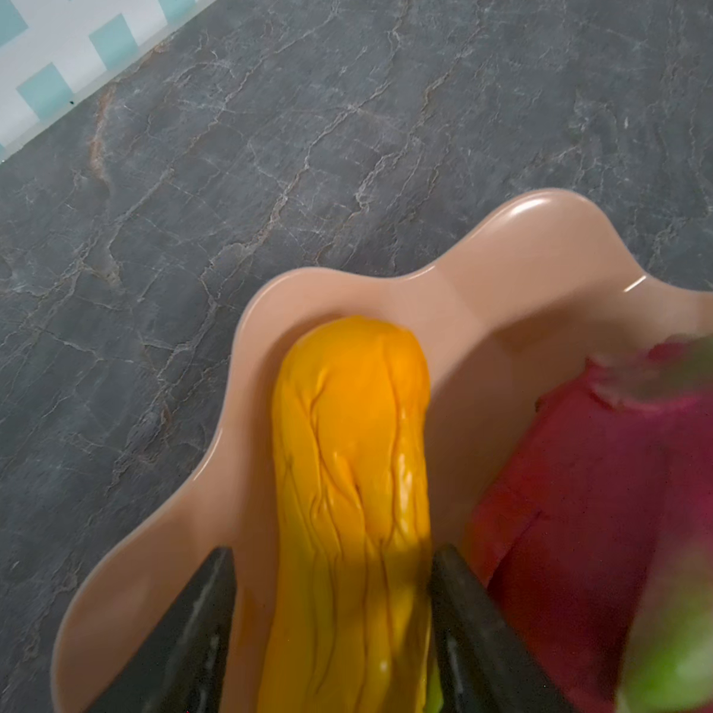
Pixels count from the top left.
To get the bowl at x=538, y=293 more centred, should the arm rotate the camera a bit left?
no
Which side of the photo is the dragon fruit at x=680, y=538 not on, left or right?
left
Which side, right or left, should the arm veer to avoid clipping the bowl at x=538, y=293?
left
